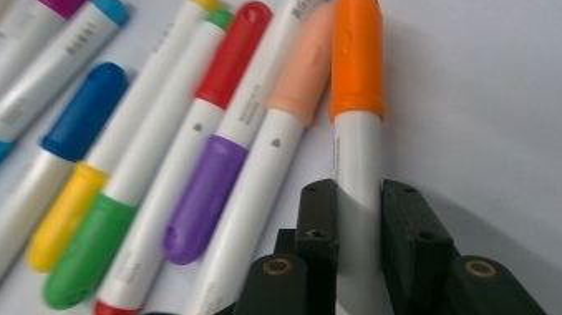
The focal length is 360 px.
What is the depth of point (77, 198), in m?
0.148
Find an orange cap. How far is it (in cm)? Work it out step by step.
Pixel: (357, 58)
Endpoints: (334, 51), (382, 51)
Size in the image = 382 - 334 = 48 px
Actual size ≈ 1.4 cm
Distance = focal length * actual size / size in the image = 360 * 1.4 / 48 = 10.5 cm
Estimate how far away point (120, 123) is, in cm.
15.2
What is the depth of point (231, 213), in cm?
12.6
